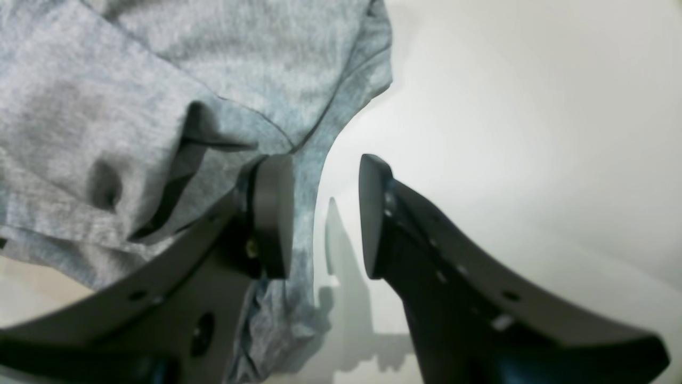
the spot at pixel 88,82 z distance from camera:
0.131 m
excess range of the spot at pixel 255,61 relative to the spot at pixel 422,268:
0.082 m
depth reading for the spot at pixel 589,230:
0.204 m
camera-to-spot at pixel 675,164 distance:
0.210 m
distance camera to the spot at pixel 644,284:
0.212 m
